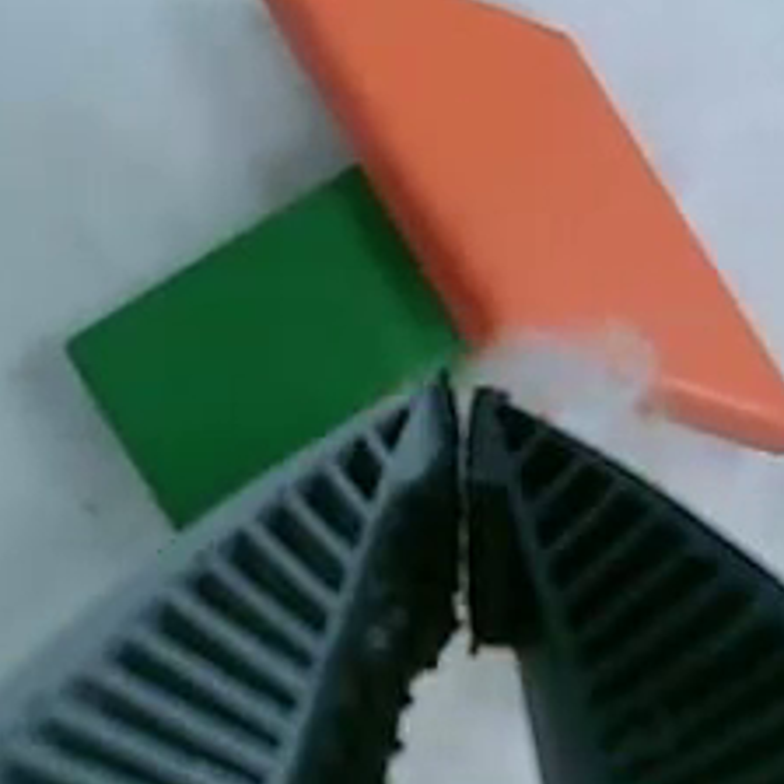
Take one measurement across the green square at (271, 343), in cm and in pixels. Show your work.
Actual size ≈ 3.2 cm
Edges: (117, 436), (411, 259)
Size in pixels = √((411 − 117)² + (436 − 259)²) = 343 px
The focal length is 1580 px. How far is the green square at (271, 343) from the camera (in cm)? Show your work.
Distance = focal length × actual size / size in pixels = 1580 × 3.2 / 343 = 14.7 cm
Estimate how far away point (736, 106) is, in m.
0.166
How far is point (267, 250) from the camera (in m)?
0.152
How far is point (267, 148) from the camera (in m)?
0.161
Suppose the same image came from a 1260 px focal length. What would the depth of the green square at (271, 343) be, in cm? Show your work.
Distance = focal length × actual size / size in pixels = 1260 × 3.2 / 343 = 11.8 cm
